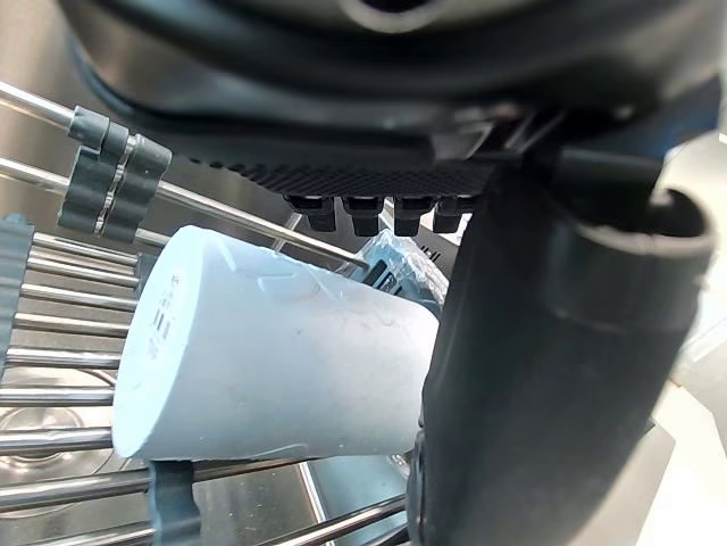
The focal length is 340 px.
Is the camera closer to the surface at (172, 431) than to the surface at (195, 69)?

no

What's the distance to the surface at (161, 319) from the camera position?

4.3 in

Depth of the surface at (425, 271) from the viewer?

9.9 in

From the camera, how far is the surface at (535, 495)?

2.4 in

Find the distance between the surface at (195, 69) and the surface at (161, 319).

3.5 in

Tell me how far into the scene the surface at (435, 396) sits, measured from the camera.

2.8 in

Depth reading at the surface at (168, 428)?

3.6 in

